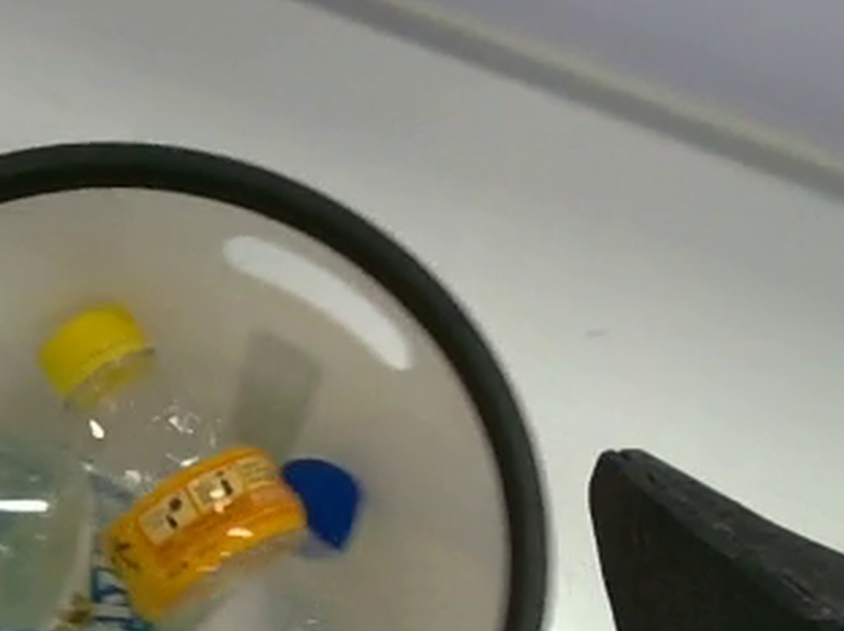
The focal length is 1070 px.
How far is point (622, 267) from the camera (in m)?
0.584
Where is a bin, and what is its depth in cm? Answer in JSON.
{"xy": [524, 504], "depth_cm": 24.6}
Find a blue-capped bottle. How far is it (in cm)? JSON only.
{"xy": [319, 499], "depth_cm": 34.1}
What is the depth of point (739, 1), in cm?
59.0
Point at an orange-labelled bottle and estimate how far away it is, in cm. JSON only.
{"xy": [197, 520], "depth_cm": 29.2}
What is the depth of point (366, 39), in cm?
63.4
